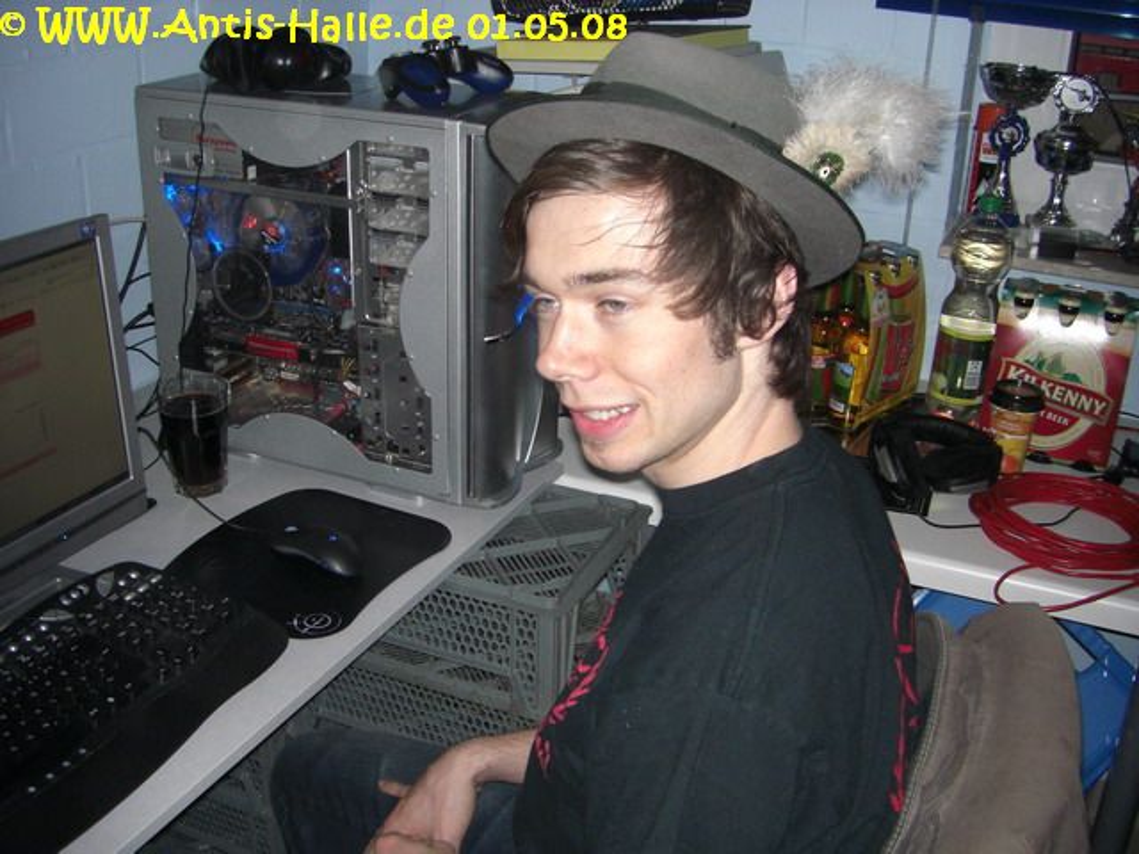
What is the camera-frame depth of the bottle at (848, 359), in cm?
179.4
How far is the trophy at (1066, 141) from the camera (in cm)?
170.8
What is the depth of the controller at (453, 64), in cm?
144.1
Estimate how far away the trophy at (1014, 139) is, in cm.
173.4
